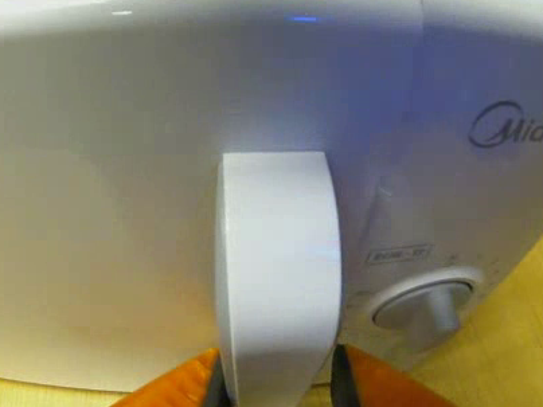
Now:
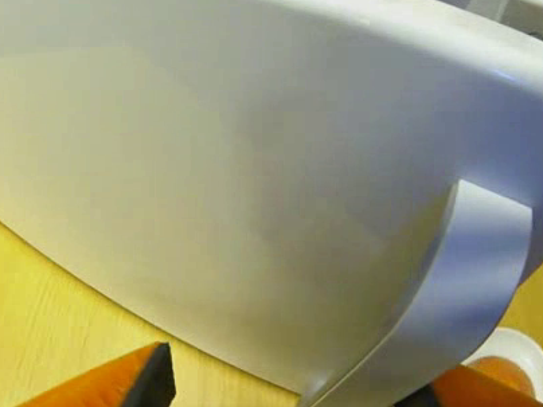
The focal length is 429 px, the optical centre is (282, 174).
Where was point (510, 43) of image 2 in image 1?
moved
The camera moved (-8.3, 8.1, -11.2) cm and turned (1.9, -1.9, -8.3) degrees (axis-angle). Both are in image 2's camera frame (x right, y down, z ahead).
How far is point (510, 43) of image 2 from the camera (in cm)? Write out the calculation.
Match in image 1: it moved, so can't triangulate
Depth: about 7.5 cm
